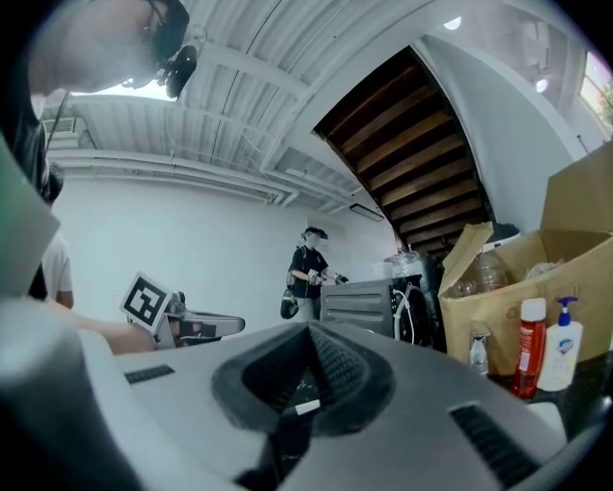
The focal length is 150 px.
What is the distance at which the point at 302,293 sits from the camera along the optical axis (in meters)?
1.69

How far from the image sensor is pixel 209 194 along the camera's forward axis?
1973 mm

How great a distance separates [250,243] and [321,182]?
54.58 inches

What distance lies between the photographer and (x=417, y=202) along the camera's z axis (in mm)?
1689

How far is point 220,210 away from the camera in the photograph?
6.602ft

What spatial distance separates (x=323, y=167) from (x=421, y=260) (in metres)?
1.89

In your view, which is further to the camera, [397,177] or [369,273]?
[369,273]

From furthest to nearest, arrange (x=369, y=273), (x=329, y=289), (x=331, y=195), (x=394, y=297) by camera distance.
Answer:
1. (x=369, y=273)
2. (x=331, y=195)
3. (x=329, y=289)
4. (x=394, y=297)

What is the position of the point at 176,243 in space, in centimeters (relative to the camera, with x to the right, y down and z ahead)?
(-166.0, -2.0, 158.9)

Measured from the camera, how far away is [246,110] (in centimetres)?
123.4

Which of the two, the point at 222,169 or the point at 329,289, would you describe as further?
the point at 222,169

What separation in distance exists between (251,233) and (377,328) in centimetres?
200.9

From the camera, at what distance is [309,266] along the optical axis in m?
1.77

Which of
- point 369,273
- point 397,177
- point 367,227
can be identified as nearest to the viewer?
point 397,177

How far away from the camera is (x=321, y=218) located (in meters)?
3.05

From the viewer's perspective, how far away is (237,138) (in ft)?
5.12

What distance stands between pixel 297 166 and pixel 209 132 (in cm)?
129.8

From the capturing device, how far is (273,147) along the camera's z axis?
1.44 metres

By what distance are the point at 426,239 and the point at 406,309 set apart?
1895 millimetres

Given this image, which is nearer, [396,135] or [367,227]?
[396,135]

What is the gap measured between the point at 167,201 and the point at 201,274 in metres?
1.13

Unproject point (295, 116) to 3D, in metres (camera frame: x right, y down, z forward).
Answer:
(-0.099, -1.220, 1.177)

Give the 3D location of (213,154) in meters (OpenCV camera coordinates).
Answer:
(-1.273, -1.249, 1.708)
